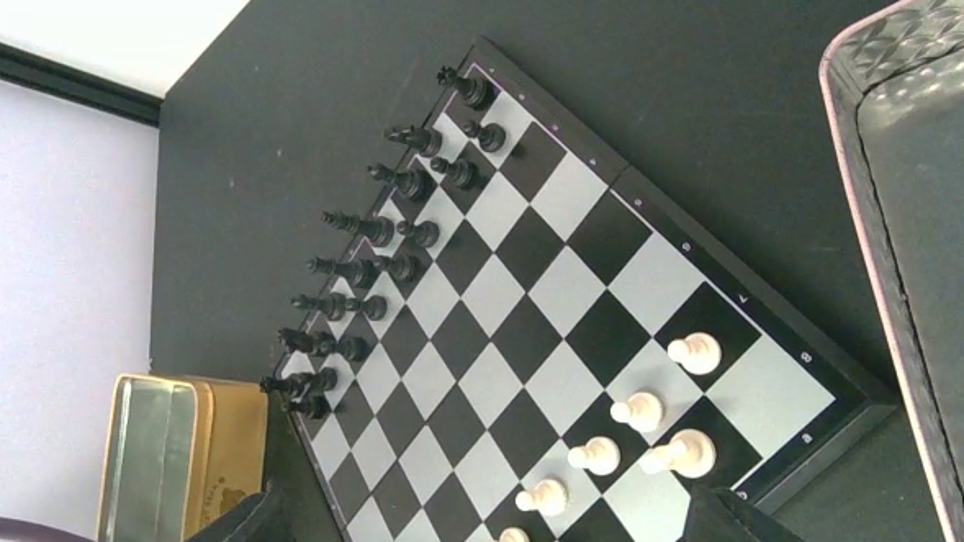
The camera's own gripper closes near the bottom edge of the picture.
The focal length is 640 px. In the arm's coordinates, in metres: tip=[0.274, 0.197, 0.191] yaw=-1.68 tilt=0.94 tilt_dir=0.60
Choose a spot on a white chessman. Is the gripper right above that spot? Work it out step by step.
White chessman: at (691, 456)
Where the gripper would land: (821, 475)
Offset right in the image ≈ -0.039 m
Offset up in the image ≈ 0.006 m
Image right, in the arm's axes = (cos(yaw), sin(yaw)) = (cos(-1.68), sin(-1.68)) = (-0.109, -0.994)
Image up, in the arm's axes = (-sin(yaw), cos(yaw)) = (0.994, -0.109)
Move = offset right × image right + offset up × image up = -0.039 × (-0.109, -0.994) + 0.006 × (0.994, -0.109) = (0.010, 0.038) m
Target = tip + move = (0.274, 0.197) + (0.010, 0.038) = (0.284, 0.235) m
Length of the move = √(0.010² + 0.038²) = 0.039 m
Lined up (within 0.02 m)? 0.039 ≥ 0.02, so no
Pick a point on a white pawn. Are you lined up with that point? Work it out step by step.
White pawn: at (639, 411)
Where the gripper would land: (821, 475)
Offset right in the image ≈ -0.061 m
Offset up in the image ≈ 0.023 m
Image right, in the arm's axes = (cos(yaw), sin(yaw)) = (cos(-1.68), sin(-1.68)) = (-0.109, -0.994)
Image up, in the arm's axes = (-sin(yaw), cos(yaw)) = (0.994, -0.109)
Move = offset right × image right + offset up × image up = -0.061 × (-0.109, -0.994) + 0.023 × (0.994, -0.109) = (0.030, 0.058) m
Target = tip + move = (0.274, 0.197) + (0.030, 0.058) = (0.304, 0.255) m
Length of the move = √(0.030² + 0.058²) = 0.065 m
Lined up (within 0.02 m)? 0.065 ≥ 0.02, so no
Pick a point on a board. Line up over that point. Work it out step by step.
Board: at (563, 275)
Where the gripper would land: (821, 475)
Offset right in the image ≈ -0.101 m
Offset up in the image ≈ 0.087 m
Image right, in the arm's axes = (cos(yaw), sin(yaw)) = (cos(-1.68), sin(-1.68)) = (-0.109, -0.994)
Image up, in the arm's axes = (-sin(yaw), cos(yaw)) = (0.994, -0.109)
Move = offset right × image right + offset up × image up = -0.101 × (-0.109, -0.994) + 0.087 × (0.994, -0.109) = (0.097, 0.091) m
Target = tip + move = (0.274, 0.197) + (0.097, 0.091) = (0.371, 0.288) m
Length of the move = √(0.097² + 0.091²) = 0.133 m
Lined up already (within 0.02 m)? 0.133 ≥ 0.02, so no
